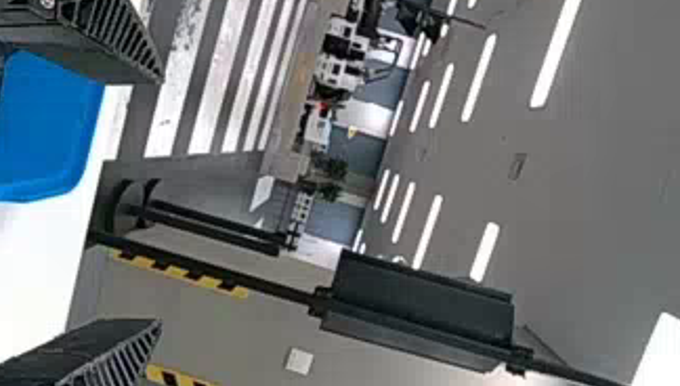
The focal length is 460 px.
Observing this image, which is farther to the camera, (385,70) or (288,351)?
(385,70)

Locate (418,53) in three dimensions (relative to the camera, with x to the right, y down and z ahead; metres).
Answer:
(1.624, -2.903, 9.554)

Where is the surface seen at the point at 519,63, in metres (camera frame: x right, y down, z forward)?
(1.899, -1.371, 4.903)

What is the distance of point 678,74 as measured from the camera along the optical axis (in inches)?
98.18

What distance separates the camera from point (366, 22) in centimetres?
796.9

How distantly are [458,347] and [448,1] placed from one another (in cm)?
834.2

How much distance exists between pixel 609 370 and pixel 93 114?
2667 millimetres

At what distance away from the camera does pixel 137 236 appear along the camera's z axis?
2485mm

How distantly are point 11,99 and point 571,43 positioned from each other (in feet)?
14.10

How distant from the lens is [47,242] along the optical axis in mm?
484

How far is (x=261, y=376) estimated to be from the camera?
7.746 ft

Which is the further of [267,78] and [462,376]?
[267,78]

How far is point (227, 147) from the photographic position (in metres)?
4.04

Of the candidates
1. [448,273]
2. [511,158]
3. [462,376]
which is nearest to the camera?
[462,376]

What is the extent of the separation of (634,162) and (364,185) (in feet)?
23.43

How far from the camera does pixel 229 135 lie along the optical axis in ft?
13.24

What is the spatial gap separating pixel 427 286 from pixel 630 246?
1.41 metres

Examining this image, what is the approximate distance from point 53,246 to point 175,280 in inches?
76.54

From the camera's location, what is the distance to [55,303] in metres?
0.54

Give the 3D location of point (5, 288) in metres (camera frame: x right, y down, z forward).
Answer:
(-0.334, 0.095, 0.436)

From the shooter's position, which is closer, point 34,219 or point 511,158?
point 34,219

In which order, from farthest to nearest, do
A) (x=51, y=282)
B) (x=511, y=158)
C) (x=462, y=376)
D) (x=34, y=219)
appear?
1. (x=511, y=158)
2. (x=462, y=376)
3. (x=51, y=282)
4. (x=34, y=219)

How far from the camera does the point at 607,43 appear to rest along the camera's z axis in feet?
10.82
